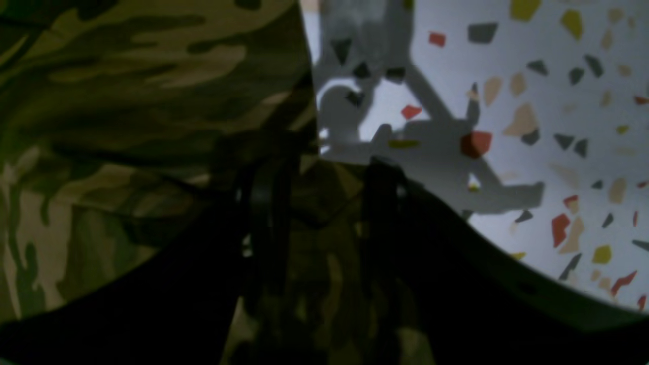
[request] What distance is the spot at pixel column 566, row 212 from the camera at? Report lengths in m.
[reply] 0.130m.
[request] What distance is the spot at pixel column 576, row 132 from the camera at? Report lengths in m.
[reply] 0.123m.
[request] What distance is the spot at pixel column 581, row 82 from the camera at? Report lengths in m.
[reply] 0.119m.
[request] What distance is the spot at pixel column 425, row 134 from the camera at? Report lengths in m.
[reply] 0.116m.
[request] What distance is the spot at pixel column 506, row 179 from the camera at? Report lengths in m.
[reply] 0.123m.
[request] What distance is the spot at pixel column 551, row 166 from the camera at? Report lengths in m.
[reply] 0.125m.
